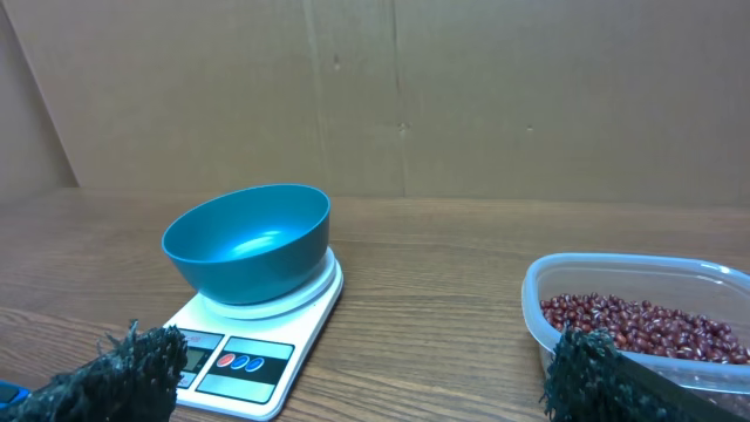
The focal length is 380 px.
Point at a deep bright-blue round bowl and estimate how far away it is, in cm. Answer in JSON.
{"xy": [246, 244], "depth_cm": 45.4}
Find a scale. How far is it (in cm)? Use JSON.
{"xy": [251, 341], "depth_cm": 34.0}
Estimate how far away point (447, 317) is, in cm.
37.3
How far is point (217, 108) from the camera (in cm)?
69.8
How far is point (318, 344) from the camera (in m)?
0.36
